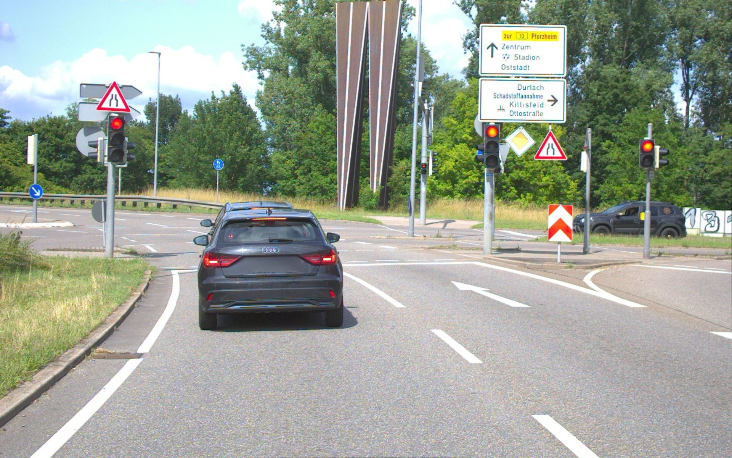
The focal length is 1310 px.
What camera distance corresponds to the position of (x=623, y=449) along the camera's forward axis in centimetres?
813

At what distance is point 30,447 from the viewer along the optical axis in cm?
823

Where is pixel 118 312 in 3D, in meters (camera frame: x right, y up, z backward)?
(-3.08, -1.10, -16.40)

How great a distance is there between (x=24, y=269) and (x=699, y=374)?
12.9 meters

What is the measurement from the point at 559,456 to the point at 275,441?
1.84 meters

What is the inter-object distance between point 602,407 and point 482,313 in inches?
301

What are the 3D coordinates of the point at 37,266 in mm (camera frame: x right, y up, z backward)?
(-5439, -702, -21800)

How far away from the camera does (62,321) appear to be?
1456cm

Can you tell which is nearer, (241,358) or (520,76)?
(241,358)

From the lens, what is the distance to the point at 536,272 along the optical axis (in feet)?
83.3

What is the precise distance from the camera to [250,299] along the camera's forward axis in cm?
1488

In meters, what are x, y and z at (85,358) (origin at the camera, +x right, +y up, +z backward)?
(-2.59, -1.24, -12.18)

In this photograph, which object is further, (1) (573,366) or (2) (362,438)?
(1) (573,366)

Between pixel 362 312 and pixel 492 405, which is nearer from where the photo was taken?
pixel 492 405

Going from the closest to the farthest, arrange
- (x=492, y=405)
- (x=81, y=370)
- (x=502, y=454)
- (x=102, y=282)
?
(x=502, y=454) → (x=492, y=405) → (x=81, y=370) → (x=102, y=282)

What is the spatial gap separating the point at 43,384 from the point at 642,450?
15.8ft

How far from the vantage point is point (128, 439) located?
8433 millimetres

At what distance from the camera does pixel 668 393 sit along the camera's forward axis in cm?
1071

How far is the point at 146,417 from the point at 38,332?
4.01 meters

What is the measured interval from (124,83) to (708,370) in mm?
22009

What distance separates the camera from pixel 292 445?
8265 millimetres

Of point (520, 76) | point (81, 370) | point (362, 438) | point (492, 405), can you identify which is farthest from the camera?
point (520, 76)

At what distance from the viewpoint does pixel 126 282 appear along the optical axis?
2130 centimetres
